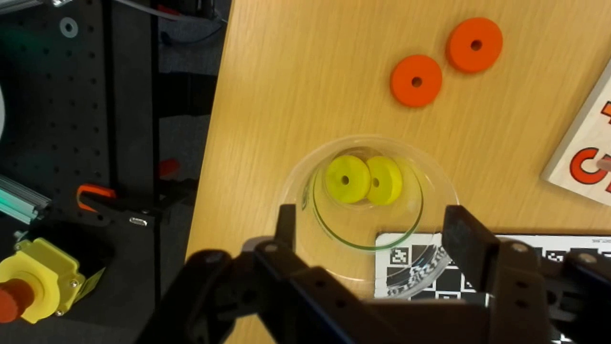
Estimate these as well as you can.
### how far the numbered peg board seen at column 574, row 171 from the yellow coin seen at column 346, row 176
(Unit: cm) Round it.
It comes to 16 cm.

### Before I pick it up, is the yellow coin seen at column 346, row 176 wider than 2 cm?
yes

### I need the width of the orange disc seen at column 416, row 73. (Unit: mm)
That'd be about 36 mm.

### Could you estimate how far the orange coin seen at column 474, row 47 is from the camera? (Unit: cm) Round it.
Roughly 25 cm from the viewpoint.

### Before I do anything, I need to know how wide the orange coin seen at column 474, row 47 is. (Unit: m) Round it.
Best guess: 0.04 m.

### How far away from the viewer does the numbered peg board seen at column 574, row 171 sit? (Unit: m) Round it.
I'd say 0.26 m.

